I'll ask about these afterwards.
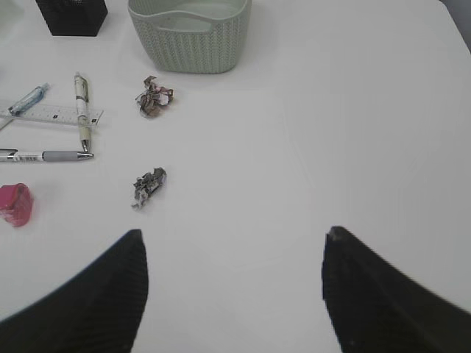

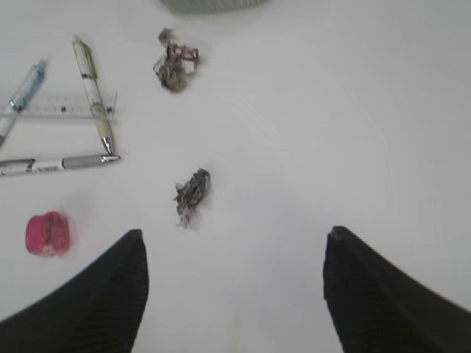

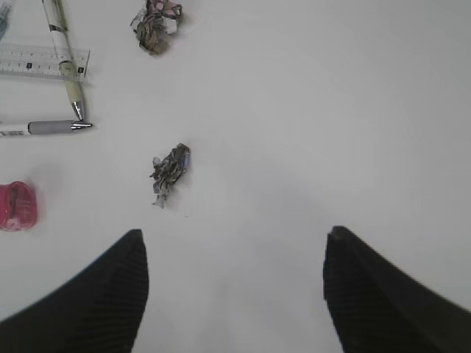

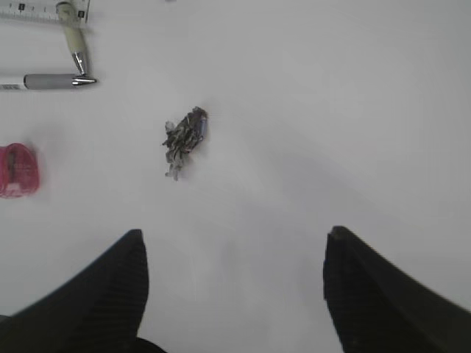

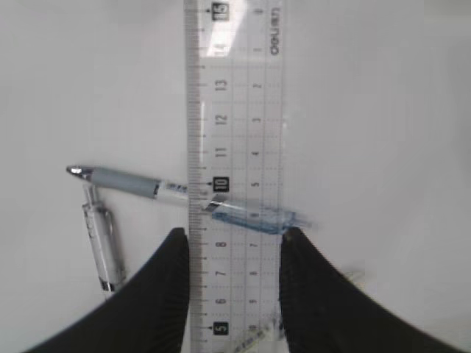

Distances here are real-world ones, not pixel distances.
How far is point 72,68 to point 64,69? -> 0.005 m
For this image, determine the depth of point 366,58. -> 0.226 m
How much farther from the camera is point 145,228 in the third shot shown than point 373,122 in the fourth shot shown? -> 0.049 m
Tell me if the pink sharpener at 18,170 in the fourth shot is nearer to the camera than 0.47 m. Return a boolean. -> True
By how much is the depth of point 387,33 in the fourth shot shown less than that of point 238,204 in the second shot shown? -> 0.065 m
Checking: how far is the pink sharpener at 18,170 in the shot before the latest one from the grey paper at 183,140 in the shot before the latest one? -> 0.128 m
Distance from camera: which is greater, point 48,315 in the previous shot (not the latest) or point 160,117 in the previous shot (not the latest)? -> Point 160,117 in the previous shot (not the latest)
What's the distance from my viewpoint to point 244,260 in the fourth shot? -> 0.273 m
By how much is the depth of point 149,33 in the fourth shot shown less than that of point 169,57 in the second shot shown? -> 0.066 m
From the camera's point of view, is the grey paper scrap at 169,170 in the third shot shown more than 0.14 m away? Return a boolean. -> True
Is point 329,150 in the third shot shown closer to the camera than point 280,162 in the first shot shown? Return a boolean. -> True
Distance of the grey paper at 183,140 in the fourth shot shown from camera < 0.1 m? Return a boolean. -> False
